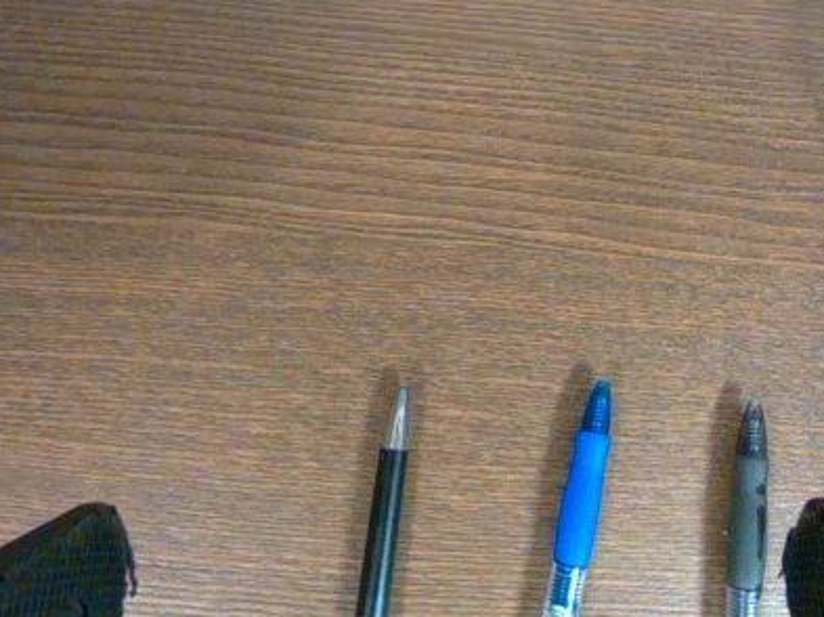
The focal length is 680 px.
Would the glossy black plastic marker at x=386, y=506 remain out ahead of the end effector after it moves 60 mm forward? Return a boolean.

True

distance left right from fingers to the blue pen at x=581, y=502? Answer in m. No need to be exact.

0.04 right

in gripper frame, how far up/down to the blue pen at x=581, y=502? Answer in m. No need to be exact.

0.08 down

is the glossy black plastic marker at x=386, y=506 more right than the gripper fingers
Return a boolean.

False

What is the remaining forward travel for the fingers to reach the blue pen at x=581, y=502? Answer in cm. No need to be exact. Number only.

9

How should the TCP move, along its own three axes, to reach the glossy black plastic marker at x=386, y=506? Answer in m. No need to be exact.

0.02 left / 0.08 down / 0.09 forward

